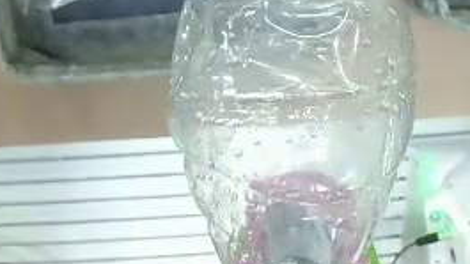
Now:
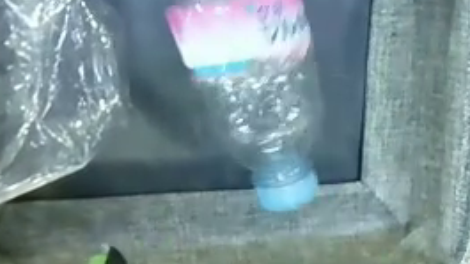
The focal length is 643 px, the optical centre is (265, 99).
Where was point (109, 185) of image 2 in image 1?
[119, 9]
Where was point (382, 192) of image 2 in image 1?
hidden
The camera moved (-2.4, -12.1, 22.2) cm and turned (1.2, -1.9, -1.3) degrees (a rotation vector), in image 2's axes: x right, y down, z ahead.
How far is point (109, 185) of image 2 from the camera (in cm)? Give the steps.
In image 1: (119, 9)
Lens distortion: too large to triangulate
Estimated depth ≈ 34.9 cm
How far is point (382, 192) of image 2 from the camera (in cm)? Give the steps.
In image 1: hidden, so can't triangulate
Estimated depth ≈ 35.9 cm
